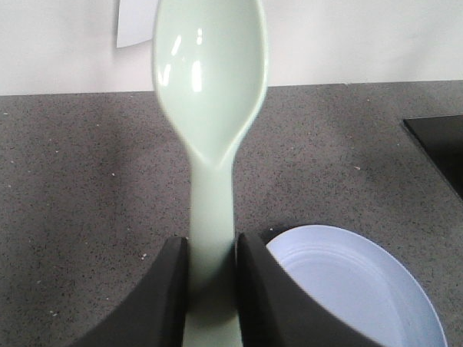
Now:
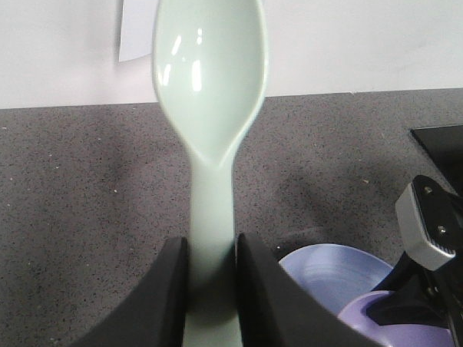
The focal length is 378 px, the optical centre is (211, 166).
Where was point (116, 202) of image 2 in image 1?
[113, 185]
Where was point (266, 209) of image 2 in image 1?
[260, 194]
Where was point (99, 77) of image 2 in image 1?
[98, 65]
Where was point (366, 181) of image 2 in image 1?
[358, 168]
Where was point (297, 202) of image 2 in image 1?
[290, 187]
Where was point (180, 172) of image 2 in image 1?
[177, 157]
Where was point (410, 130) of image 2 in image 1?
[403, 120]
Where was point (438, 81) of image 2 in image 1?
[431, 73]
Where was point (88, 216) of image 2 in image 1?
[87, 198]
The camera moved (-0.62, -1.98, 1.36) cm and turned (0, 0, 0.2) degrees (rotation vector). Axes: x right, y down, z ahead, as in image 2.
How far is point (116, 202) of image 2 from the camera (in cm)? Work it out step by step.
Match in image 1: (113, 185)
Lens distortion: small
Corrected for the turn = (113, 185) rotated by (0, 0, -0.2) degrees = (113, 185)
Shift in y = 185 - 202 = -17 px
Pixels from centre = 185 - 166 = 19 px
Depth = (focal length * move down - pixels from centre * move ahead) / shift = (378 * (-1.98) - 19 * 1.36) / (-17) = (-748.44 - 25.84) / (-17) = -774.28 / (-17) = 45.5 cm
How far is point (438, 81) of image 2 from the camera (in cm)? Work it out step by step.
Match in image 1: (431, 73)
Lens distortion: small
Corrected for the turn = (431, 73) rotated by (0, 0, -0.2) degrees = (431, 72)
Shift in y = 72 - 81 = -9 px, too small to triangulate
Estimated depth ~ 70.3 cm
